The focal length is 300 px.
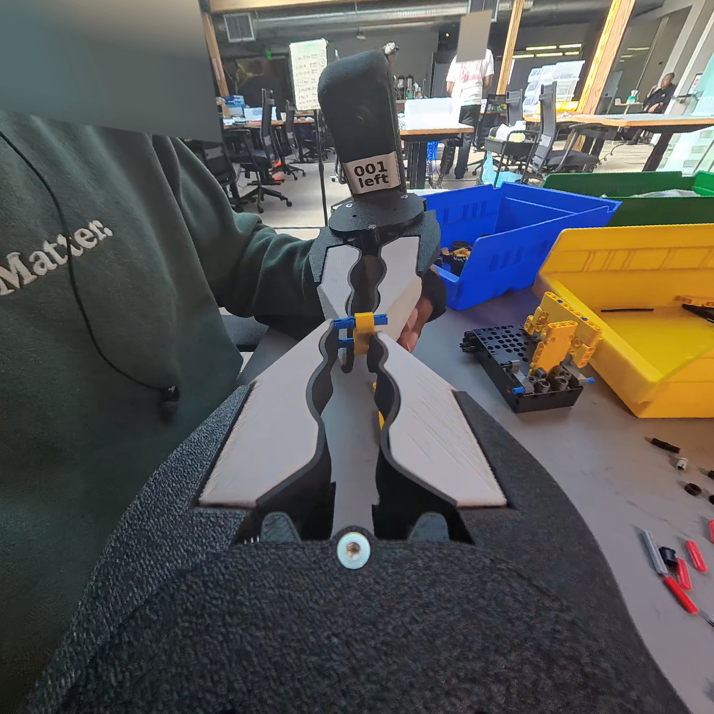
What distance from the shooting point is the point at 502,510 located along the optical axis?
0.204ft

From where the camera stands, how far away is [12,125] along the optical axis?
0.554 feet

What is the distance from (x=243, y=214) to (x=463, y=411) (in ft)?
1.377

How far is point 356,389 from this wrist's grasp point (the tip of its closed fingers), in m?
0.160

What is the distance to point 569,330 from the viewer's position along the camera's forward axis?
24.0 centimetres

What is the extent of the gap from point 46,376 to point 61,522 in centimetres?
7.7

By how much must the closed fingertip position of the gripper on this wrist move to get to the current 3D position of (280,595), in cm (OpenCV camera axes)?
(-1.2, 5.1, -10.6)

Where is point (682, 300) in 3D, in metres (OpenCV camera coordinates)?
(0.412, -0.072, 0.379)

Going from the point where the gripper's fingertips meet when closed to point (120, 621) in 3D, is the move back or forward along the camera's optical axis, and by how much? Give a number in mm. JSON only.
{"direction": "back", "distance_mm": 106}

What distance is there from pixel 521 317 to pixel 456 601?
41.5cm

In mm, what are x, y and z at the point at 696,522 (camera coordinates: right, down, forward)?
(225, 110, 199)

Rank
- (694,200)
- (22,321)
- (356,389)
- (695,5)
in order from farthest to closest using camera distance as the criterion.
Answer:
(695,5) > (694,200) > (356,389) > (22,321)

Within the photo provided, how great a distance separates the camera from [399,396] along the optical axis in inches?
3.62

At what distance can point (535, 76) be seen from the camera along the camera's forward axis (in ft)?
11.986

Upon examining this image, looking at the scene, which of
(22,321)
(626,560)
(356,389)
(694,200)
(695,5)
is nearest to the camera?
(22,321)

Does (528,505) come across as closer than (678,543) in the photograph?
Yes

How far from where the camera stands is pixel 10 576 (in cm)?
13.4

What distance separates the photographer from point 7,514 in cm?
13.8

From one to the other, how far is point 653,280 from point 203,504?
1.740ft

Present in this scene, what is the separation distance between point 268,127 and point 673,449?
4110 millimetres

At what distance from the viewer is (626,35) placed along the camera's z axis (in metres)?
4.800

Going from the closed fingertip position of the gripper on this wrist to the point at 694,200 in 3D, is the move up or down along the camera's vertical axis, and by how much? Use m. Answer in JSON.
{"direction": "up", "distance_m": 0.216}

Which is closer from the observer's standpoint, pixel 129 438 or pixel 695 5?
pixel 129 438

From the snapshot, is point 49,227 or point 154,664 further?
point 49,227

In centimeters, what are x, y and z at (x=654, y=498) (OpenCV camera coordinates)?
(21.0, 10.0, 21.2)

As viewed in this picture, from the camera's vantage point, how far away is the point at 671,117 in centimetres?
224.8

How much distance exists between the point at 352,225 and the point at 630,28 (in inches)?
320.67
